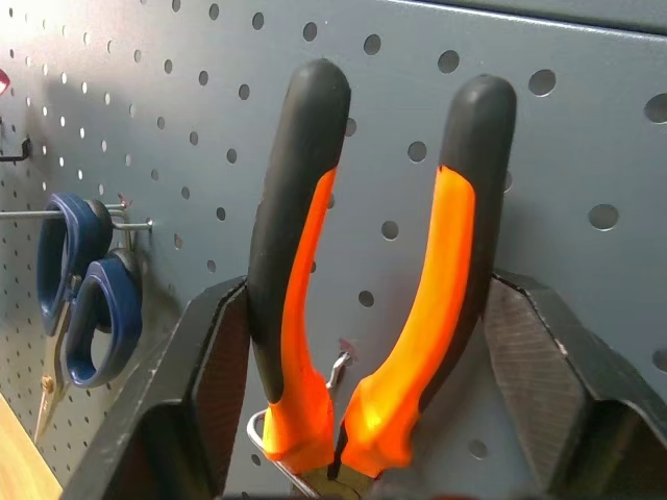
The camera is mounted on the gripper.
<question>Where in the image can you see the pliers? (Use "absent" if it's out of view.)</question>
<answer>(427, 302)</answer>
